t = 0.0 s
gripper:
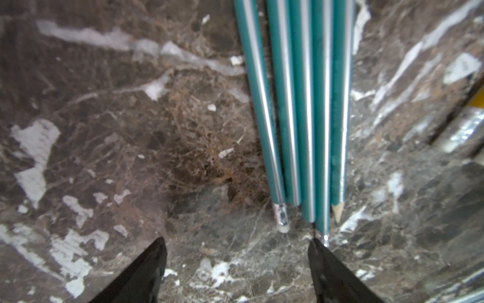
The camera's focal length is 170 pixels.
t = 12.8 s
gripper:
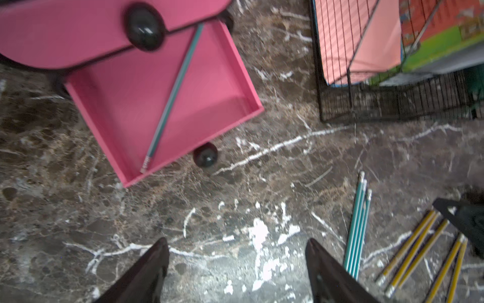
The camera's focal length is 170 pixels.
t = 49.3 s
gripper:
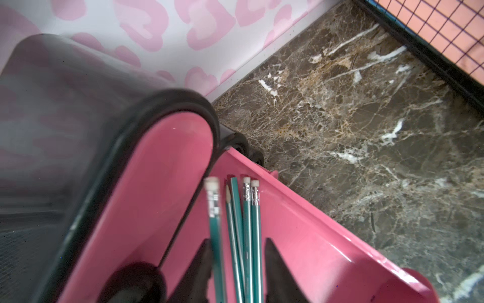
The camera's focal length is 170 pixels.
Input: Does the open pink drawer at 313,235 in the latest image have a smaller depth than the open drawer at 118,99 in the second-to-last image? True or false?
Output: true
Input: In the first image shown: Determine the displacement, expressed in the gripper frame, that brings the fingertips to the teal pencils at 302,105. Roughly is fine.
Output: 1 inch right / 3 inches up / 0 inches forward
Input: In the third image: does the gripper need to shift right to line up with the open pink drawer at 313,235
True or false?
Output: true
